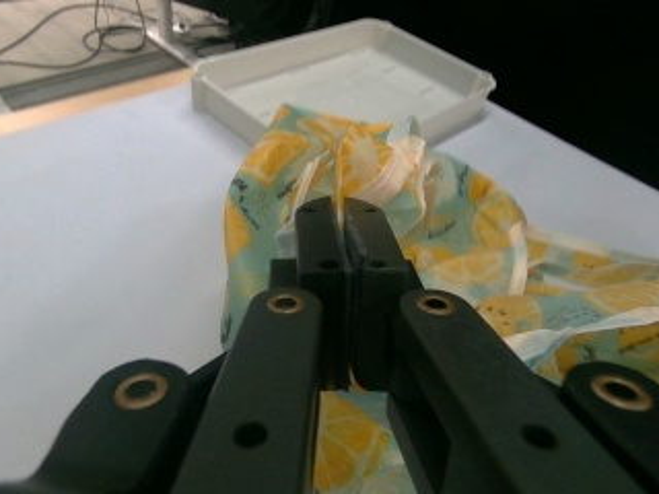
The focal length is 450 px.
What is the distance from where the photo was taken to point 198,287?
0.311m

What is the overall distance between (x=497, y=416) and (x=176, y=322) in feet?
0.871

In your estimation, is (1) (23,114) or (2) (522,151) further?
(2) (522,151)

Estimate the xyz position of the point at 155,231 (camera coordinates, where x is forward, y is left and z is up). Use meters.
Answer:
(0.338, 0.135, 0.012)

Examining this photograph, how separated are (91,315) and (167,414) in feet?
0.852

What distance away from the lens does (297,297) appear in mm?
80

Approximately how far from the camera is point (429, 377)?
6.6 cm

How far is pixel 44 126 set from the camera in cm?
39.9

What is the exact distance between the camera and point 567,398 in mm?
62

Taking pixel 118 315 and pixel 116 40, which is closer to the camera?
pixel 118 315

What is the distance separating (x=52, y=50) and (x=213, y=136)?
1756 millimetres

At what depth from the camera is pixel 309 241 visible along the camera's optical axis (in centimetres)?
9.8

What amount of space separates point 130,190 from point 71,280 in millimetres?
100

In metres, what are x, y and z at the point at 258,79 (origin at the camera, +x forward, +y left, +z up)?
(0.525, 0.085, 0.199)

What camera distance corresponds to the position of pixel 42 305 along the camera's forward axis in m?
0.276

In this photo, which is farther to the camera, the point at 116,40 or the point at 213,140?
the point at 116,40

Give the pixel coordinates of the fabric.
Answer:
(353, 163)

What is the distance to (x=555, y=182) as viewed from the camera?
497 millimetres
